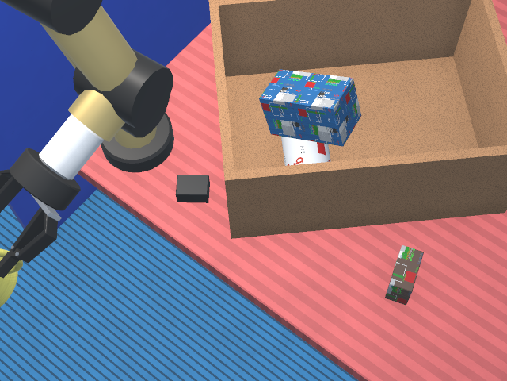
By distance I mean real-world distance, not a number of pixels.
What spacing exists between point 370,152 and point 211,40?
33.4 centimetres

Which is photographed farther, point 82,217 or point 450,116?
point 82,217

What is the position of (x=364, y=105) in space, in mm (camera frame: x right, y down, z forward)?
(175, -133, 1206)

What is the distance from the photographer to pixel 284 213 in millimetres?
1048

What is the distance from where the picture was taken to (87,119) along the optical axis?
3.068ft

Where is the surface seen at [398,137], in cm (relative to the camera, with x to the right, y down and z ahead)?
(22.2, -8.1, 117.7)

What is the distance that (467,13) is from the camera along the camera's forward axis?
115.7 cm

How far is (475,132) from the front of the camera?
1.172 m

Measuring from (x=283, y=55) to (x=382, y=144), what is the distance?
208 mm

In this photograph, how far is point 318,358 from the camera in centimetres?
179.3

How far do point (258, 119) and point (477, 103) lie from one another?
1.090ft

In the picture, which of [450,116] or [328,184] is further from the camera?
[450,116]

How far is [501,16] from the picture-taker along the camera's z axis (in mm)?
1292

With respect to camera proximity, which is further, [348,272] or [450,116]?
[450,116]

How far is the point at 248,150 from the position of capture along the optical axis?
1171 mm

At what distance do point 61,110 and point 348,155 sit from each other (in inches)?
31.18

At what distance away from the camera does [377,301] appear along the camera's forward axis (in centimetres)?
105.3
